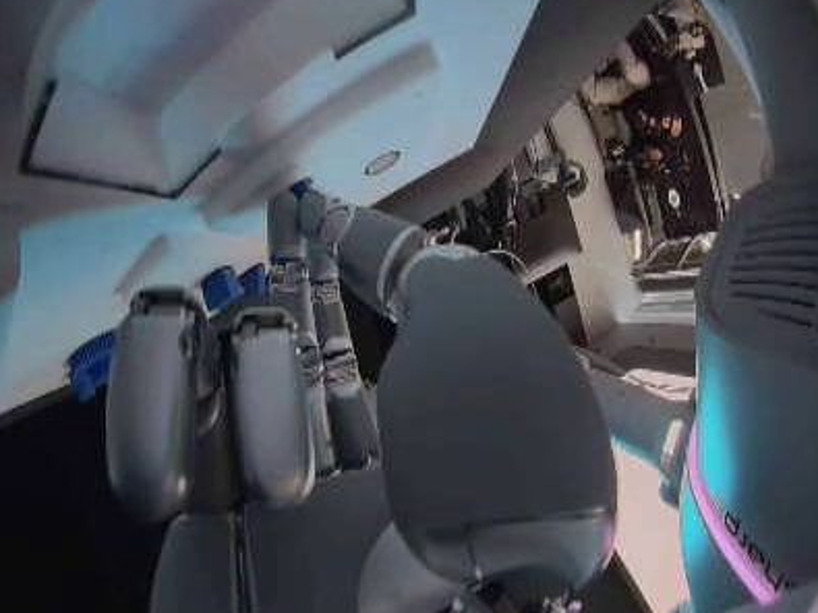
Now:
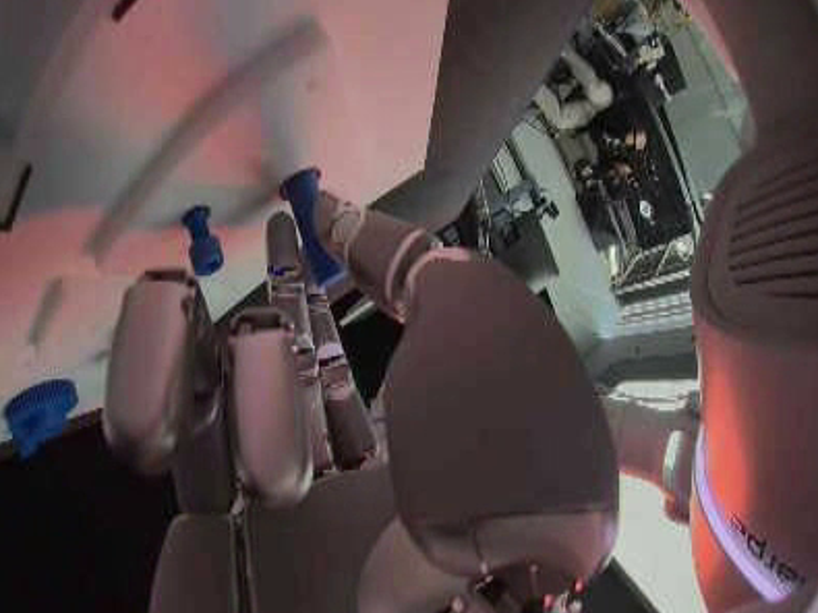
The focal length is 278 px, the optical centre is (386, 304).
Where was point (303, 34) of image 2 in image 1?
[417, 58]
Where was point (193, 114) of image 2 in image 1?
[329, 110]
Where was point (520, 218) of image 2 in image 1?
[547, 189]
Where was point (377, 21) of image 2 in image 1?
[473, 50]
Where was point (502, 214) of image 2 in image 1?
[530, 183]
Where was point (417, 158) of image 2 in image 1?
[469, 140]
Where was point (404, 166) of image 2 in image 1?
[457, 146]
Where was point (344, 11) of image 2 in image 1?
[454, 43]
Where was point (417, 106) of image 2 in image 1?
[482, 104]
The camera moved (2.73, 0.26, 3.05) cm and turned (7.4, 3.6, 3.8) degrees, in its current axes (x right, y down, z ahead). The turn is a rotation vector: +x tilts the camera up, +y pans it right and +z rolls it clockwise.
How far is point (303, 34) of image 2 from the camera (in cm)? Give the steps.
In image 1: (417, 58)
Lens distortion: too large to triangulate
Depth: about 6.5 cm
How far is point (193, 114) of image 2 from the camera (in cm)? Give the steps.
In image 1: (329, 110)
Lens distortion: too large to triangulate
Depth: about 6.2 cm
